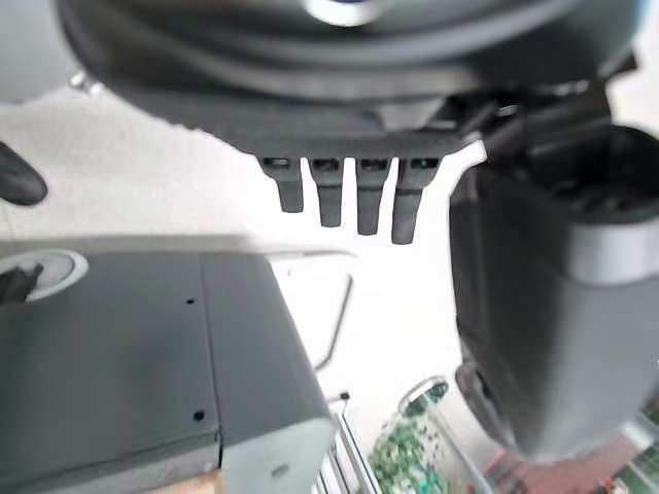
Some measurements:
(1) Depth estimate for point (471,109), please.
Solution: Approximately 62 mm
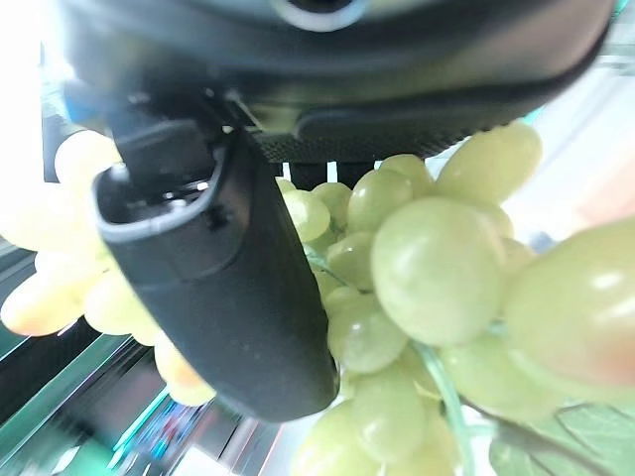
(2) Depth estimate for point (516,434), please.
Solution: Approximately 88 mm
